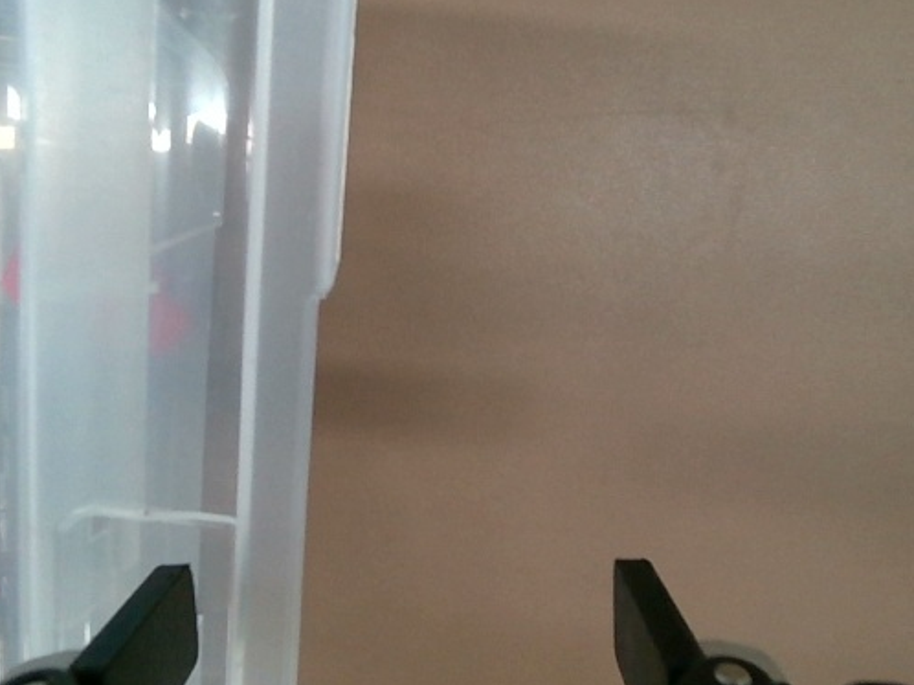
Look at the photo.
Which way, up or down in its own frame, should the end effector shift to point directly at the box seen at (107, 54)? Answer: up
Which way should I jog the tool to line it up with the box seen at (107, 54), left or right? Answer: left
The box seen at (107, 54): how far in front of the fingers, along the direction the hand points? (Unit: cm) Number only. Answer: 11.7
